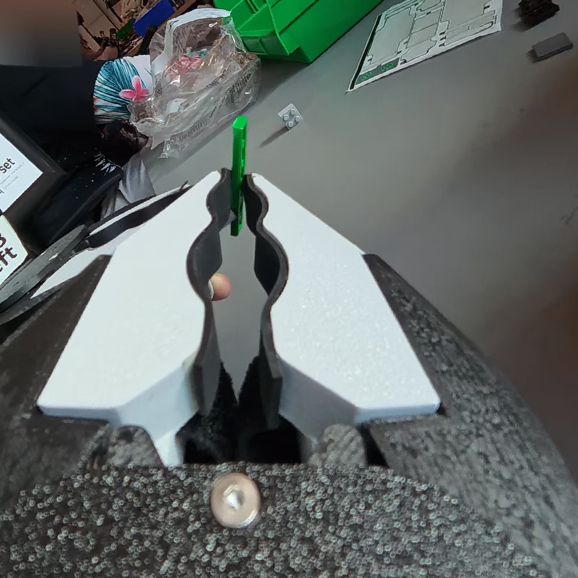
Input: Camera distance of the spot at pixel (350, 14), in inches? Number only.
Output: 16.4
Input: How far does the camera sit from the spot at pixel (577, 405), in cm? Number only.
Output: 14.0
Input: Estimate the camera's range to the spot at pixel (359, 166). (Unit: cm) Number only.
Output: 26.8
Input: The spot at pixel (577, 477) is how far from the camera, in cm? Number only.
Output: 13.2
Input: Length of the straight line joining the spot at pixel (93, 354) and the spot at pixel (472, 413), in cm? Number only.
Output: 6.3
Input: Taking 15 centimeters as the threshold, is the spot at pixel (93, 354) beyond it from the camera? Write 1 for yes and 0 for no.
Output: 0
